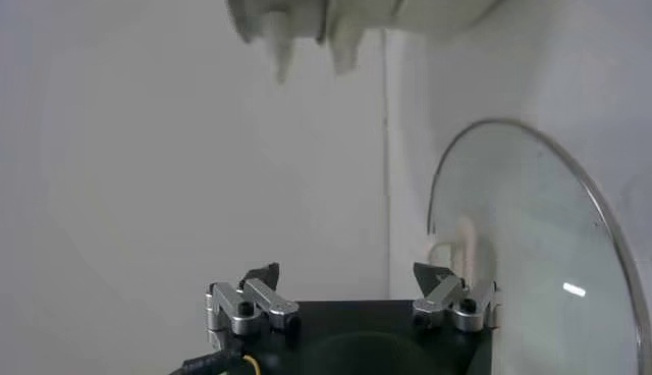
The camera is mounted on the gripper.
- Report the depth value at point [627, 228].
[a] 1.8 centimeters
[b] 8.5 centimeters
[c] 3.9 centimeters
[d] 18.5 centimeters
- d
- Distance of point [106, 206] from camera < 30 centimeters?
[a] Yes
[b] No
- b
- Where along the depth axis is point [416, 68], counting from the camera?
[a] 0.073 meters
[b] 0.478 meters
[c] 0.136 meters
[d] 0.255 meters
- b
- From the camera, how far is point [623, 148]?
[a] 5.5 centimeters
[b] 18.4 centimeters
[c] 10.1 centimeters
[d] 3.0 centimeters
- b
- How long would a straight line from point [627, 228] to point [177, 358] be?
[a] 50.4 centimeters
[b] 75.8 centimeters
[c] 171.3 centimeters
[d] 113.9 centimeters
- b
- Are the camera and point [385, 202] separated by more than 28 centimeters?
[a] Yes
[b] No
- a
